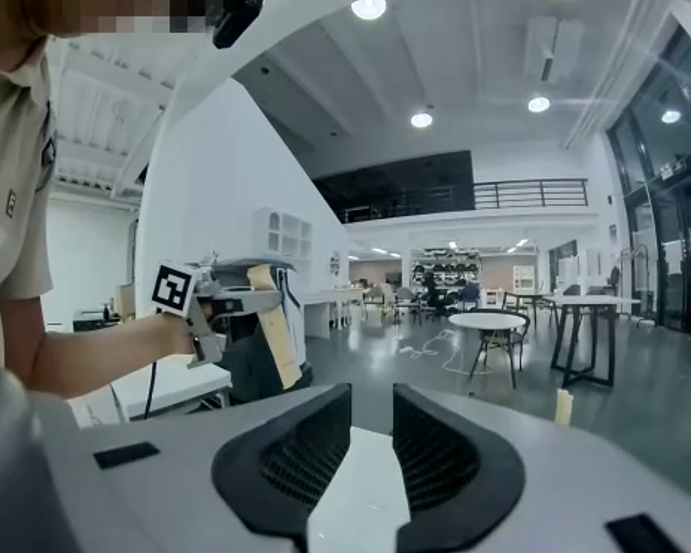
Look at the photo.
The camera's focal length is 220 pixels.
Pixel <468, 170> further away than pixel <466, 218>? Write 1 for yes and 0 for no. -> 1
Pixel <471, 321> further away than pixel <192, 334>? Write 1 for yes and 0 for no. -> 1
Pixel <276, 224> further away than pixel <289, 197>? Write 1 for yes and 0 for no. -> 0
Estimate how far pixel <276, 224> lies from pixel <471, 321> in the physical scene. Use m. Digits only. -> 2.68
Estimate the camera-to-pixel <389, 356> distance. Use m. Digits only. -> 2.58
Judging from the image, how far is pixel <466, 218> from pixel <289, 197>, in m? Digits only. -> 4.55
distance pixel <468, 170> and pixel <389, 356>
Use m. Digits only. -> 6.67
